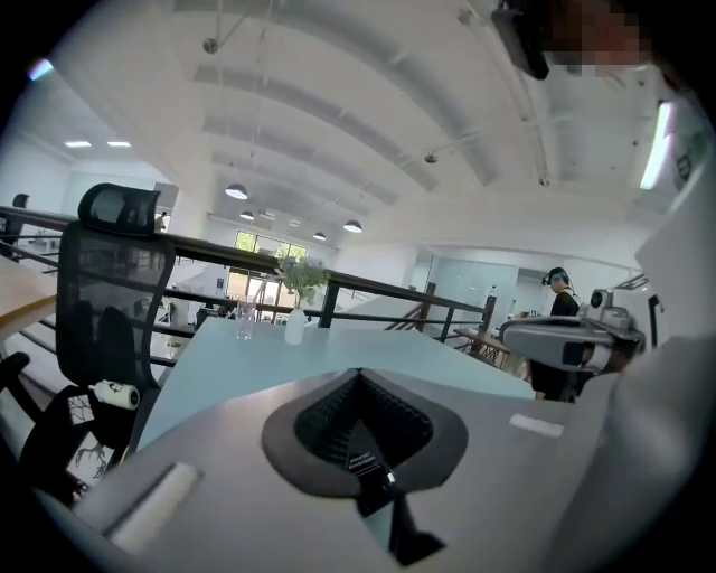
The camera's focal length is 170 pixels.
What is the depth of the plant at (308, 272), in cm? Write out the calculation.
Physical size ≈ 13.9 cm
Edge pixels: (287, 285), (322, 265)
Apparent size = √((322 - 287)² + (285 - 265)²) = 40 px
Distance from the camera = focal length · physical size / apparent size = 170 · 13.9 / 40 = 59.1 cm
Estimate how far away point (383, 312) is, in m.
2.913
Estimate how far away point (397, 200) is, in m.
4.847
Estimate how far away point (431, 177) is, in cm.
347.1
